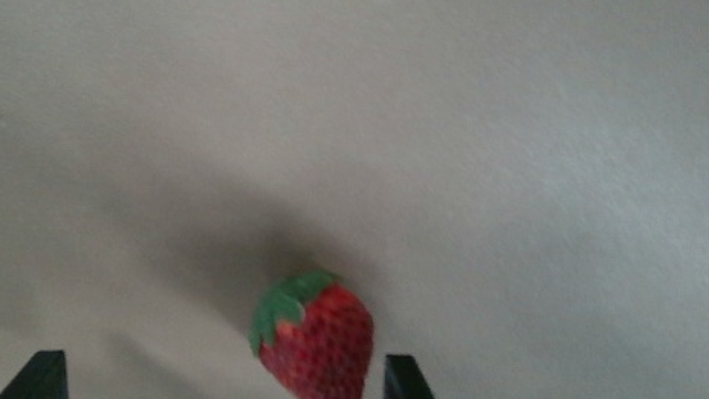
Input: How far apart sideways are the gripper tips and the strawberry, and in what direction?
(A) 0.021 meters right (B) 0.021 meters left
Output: (A)
